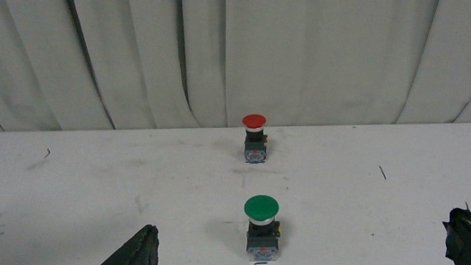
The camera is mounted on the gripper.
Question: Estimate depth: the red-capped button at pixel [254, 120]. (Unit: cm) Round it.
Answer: 58cm

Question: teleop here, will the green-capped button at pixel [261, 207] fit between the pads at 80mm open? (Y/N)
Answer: Y

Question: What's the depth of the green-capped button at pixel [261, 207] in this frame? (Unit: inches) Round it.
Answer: 15in

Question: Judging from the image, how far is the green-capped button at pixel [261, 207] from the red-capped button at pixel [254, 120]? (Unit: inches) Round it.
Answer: 9in

